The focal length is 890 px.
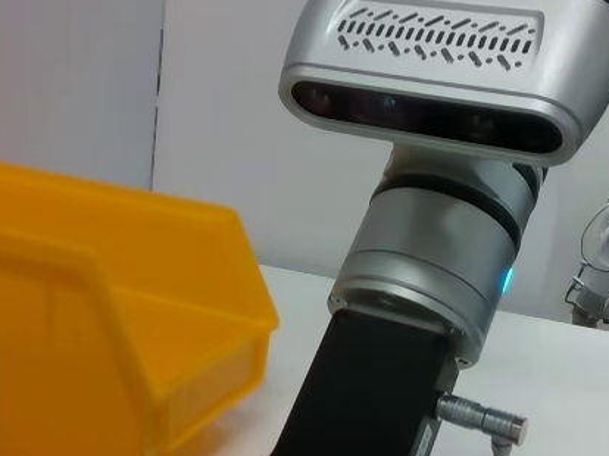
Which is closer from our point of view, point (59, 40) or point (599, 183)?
point (59, 40)

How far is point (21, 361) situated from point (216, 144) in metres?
0.496

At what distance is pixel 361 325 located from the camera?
0.273 metres

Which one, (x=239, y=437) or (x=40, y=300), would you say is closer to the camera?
(x=40, y=300)

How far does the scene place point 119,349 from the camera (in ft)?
1.280

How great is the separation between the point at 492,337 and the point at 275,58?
33.6 cm

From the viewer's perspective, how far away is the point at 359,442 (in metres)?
0.248

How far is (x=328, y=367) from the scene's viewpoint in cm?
26.6

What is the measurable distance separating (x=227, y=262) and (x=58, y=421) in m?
0.134

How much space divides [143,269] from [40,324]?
0.405 ft

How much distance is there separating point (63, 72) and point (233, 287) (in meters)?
0.308

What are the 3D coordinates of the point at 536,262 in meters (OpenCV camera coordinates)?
(0.223, 0.033, 0.859)

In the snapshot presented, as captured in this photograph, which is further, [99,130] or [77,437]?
[99,130]

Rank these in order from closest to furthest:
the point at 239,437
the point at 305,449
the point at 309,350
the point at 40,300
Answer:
the point at 305,449, the point at 40,300, the point at 239,437, the point at 309,350

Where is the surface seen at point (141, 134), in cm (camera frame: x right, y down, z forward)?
(-15.6, -9.0, 87.0)

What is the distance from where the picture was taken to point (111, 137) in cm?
81.3

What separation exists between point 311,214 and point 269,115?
10.4 cm

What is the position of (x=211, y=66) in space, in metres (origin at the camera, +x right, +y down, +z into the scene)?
(-0.090, -0.156, 0.874)

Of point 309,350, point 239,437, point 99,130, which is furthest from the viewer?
point 99,130

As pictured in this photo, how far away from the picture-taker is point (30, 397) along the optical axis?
1.374 ft

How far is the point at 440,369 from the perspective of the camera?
261 millimetres

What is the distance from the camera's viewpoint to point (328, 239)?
34.80 inches

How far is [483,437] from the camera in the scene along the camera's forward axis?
53.6 cm
